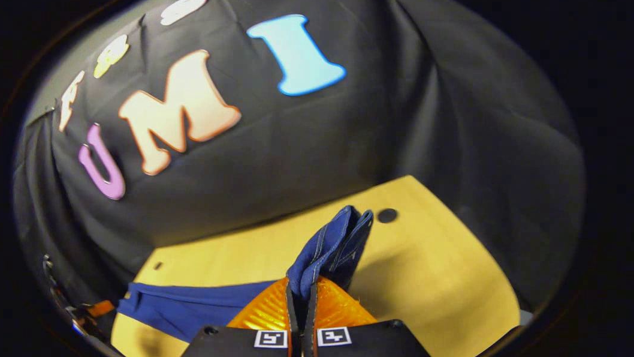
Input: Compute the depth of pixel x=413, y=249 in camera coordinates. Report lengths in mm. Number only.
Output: 281
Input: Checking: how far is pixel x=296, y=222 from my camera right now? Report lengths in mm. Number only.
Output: 479
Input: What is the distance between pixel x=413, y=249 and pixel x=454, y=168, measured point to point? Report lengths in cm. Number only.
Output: 36.8
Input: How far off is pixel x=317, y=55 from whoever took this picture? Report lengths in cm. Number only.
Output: 32.9
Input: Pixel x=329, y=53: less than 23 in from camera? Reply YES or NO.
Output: YES.
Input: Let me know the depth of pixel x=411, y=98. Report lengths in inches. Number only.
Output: 15.7
